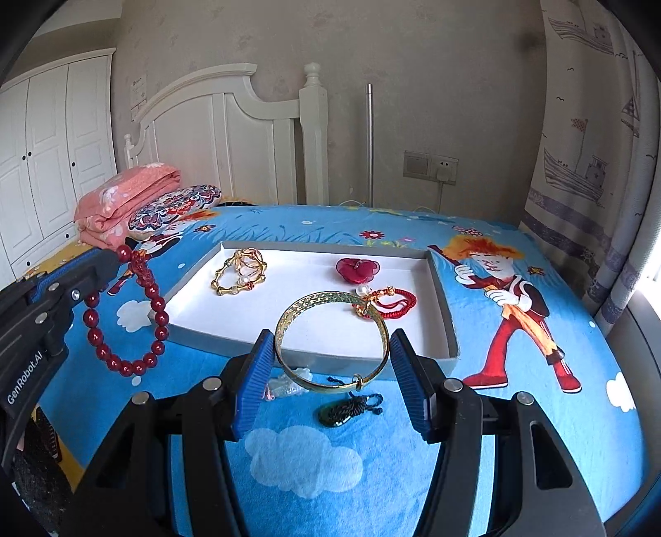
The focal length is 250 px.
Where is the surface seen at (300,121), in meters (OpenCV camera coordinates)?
(-0.110, -0.519, 0.755)

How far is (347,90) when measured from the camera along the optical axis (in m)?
0.671

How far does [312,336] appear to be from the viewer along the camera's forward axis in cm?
23.1

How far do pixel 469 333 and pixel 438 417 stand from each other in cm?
19.6

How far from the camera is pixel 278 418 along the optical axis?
16.3 cm

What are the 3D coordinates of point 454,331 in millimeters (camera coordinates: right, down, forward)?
(100, 47, 187)

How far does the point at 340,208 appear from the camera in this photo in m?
0.520

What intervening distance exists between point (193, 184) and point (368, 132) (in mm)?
892

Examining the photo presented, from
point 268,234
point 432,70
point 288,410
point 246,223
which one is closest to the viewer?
point 288,410

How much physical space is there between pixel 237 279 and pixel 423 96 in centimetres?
73.0

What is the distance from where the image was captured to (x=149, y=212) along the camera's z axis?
2.193 feet

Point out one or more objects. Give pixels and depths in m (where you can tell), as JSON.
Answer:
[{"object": "red bead bracelet", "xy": [124, 318]}, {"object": "grey tray", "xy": [448, 314], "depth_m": 0.208}, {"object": "gold bangle", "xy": [333, 335]}]

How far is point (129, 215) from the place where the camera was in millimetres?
834

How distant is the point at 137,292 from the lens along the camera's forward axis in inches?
11.58

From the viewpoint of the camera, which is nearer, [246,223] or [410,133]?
[246,223]

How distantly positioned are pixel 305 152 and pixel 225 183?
0.435m

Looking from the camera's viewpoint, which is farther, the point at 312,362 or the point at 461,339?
the point at 461,339

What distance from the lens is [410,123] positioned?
66.0 cm
